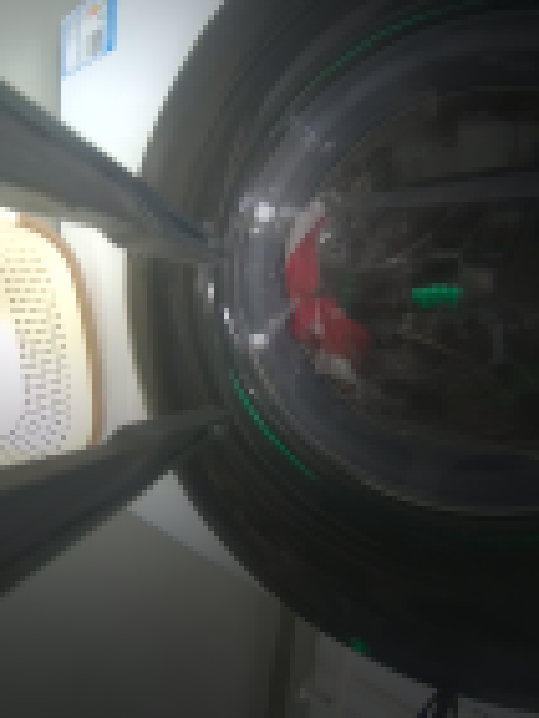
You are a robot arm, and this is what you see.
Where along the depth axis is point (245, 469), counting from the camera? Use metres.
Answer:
0.300 meters
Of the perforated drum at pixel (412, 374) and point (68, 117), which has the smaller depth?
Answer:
The perforated drum at pixel (412, 374)
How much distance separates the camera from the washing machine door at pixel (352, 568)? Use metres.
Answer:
0.254 meters
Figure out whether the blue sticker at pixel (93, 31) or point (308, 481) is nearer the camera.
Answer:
Point (308, 481)
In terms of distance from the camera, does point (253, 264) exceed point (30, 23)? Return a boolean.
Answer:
False
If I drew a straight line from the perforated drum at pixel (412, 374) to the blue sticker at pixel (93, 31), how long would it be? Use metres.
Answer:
0.519 meters
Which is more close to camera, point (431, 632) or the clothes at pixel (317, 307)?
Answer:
Point (431, 632)
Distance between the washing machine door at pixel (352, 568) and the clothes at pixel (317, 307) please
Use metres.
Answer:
0.228 meters
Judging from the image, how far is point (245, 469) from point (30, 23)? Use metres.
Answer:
0.588 meters
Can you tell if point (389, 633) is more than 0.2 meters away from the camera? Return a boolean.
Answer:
True
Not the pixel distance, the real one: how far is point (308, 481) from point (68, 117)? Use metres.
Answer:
0.508 meters
